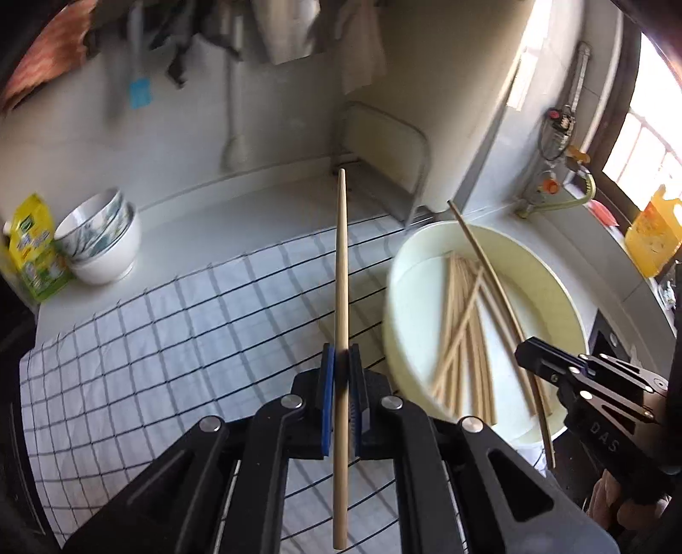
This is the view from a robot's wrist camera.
Which of these is closer to the viewer: point (258, 378) or point (248, 267)?
point (258, 378)
what is distance of the checked cloth at (179, 341) to the camera
25.2 centimeters
does point (165, 96) sit further than 11 centimeters away from the lens
(Y/N)
Y
